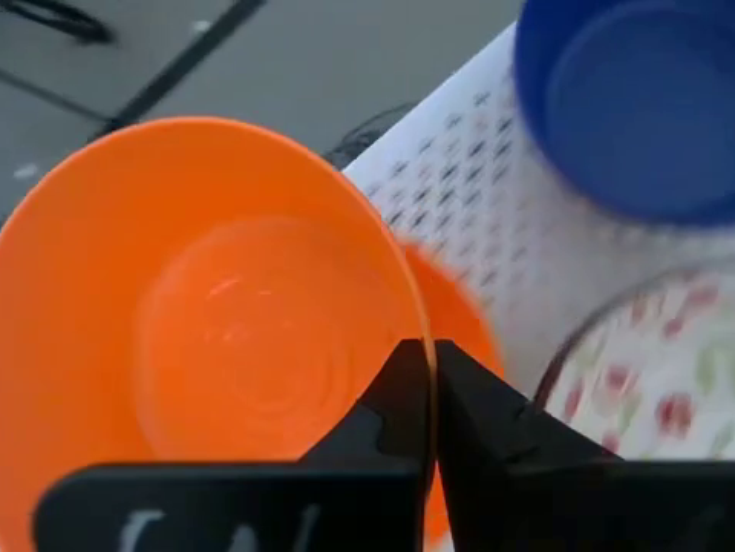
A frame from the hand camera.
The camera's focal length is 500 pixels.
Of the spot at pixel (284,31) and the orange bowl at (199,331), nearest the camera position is the orange bowl at (199,331).
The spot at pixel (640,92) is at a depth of 19.9 centimetres.
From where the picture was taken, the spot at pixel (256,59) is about 131.4 centimetres away.
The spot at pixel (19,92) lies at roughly 152.4 centimetres from the camera.
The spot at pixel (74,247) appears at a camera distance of 12.8 centimetres.
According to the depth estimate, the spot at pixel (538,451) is 5.9 centimetres from the camera.
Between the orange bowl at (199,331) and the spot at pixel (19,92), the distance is 180.1 centimetres.
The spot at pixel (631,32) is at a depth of 20.1 centimetres.
